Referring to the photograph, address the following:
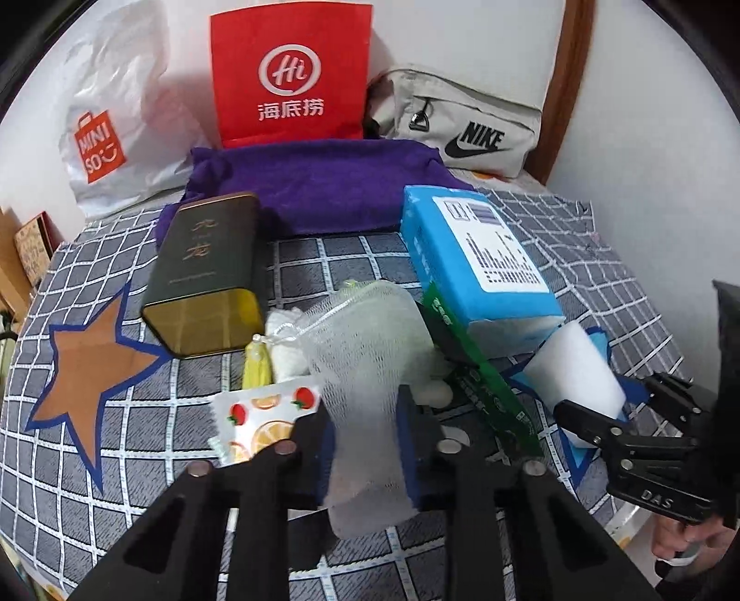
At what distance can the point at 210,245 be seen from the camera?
162 millimetres

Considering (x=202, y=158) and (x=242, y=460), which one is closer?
(x=242, y=460)

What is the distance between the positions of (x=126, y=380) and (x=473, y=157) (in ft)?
1.841

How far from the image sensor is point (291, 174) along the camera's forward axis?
0.346 m

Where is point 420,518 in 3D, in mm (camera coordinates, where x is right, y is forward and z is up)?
(32, 135, -115)

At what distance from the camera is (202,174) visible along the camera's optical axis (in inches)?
11.48

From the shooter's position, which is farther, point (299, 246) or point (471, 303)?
point (299, 246)

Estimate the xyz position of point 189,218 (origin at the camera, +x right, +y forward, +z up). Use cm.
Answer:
(-13.9, 18.2, 8.1)

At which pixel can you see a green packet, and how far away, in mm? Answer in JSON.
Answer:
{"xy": [481, 389], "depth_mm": 153}

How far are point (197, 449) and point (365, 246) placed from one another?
22.4cm

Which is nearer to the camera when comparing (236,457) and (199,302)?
(236,457)

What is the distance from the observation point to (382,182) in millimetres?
352

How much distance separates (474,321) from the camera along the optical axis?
15.7 centimetres

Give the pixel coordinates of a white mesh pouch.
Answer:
[361,352]

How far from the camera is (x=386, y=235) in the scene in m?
0.283

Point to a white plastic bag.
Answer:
(116, 120)

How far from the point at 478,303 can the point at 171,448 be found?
8.46 inches

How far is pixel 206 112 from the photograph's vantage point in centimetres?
30.6

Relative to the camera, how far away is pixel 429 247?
8.09 inches

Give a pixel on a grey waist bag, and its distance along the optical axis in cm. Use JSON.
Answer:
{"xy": [463, 125], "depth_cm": 36.8}

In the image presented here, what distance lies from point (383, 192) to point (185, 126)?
0.311 metres

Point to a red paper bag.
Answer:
[287,74]

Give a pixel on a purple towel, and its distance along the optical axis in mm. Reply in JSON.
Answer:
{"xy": [324, 185], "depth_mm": 334}
